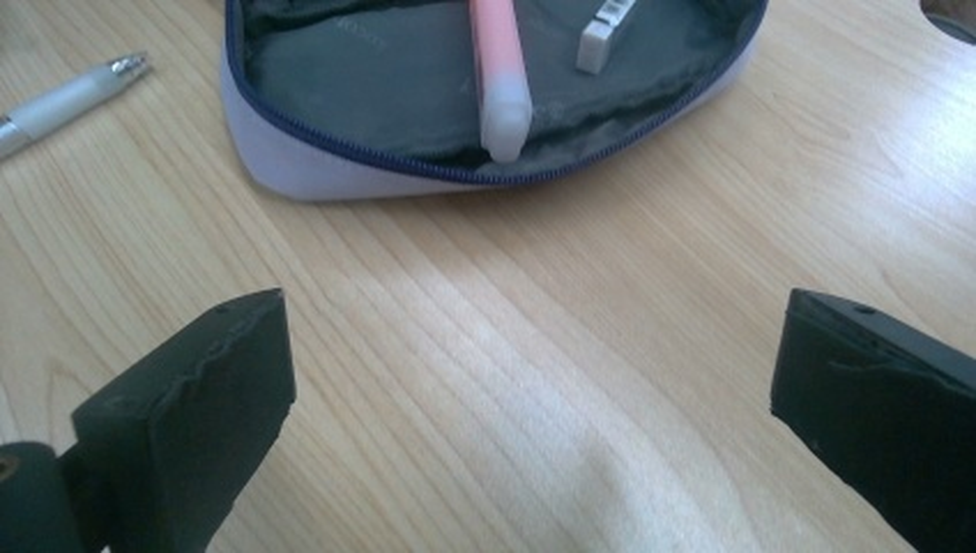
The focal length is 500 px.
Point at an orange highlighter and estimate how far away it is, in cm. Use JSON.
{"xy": [500, 63], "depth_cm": 17.0}
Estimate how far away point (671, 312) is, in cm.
17.0
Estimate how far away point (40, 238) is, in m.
0.17
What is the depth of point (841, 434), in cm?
7.2
